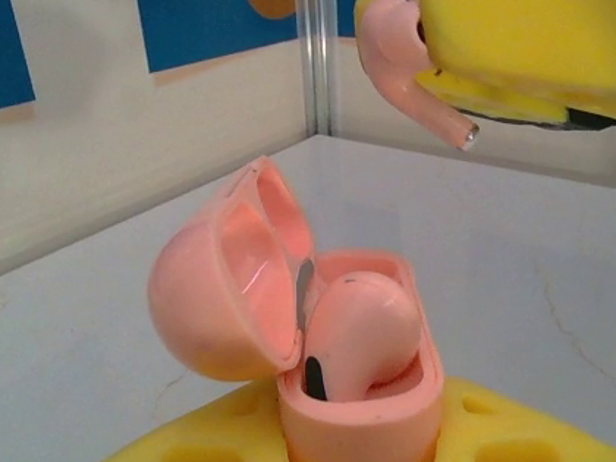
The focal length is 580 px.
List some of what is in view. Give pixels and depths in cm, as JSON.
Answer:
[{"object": "pink charging case", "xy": [363, 449], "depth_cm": 6.6}]

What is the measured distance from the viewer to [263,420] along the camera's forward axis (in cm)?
7.6

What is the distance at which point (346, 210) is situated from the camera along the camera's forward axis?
0.575 meters

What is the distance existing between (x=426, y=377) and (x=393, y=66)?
56mm

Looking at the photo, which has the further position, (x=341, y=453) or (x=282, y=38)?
(x=282, y=38)

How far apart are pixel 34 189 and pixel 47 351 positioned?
0.643 ft

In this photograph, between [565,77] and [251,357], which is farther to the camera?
[565,77]

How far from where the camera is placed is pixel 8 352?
410 millimetres

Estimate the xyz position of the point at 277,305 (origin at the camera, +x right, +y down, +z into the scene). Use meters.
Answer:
(-0.004, 0.010, 0.077)

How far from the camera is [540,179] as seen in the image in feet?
2.004

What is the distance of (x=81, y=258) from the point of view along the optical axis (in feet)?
1.711

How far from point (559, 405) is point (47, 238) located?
0.467m

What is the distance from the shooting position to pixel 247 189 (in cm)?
8.7

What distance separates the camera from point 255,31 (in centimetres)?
71.8

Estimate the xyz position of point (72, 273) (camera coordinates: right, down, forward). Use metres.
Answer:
(-0.196, 0.035, 0.501)

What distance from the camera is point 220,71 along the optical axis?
68.8cm

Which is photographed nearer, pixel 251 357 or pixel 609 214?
pixel 251 357

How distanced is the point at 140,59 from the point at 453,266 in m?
0.381
